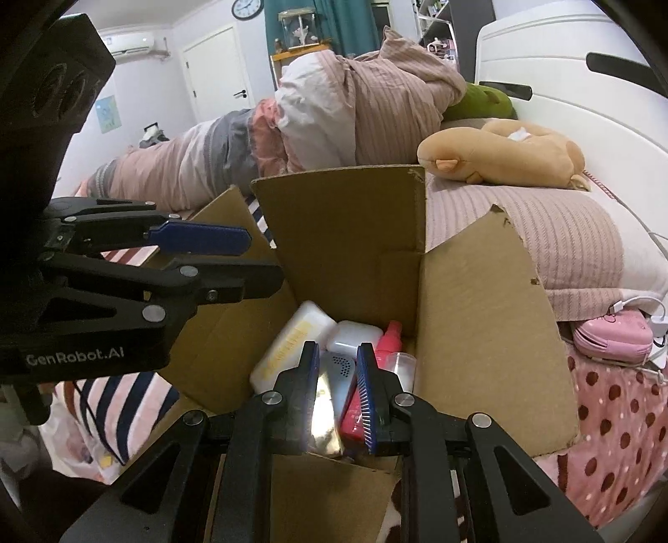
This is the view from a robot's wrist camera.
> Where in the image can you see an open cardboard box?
<342, 217>
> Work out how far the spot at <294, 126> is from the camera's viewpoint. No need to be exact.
47 cm.
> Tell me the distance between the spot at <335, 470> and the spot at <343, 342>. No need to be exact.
About 15 cm apart.
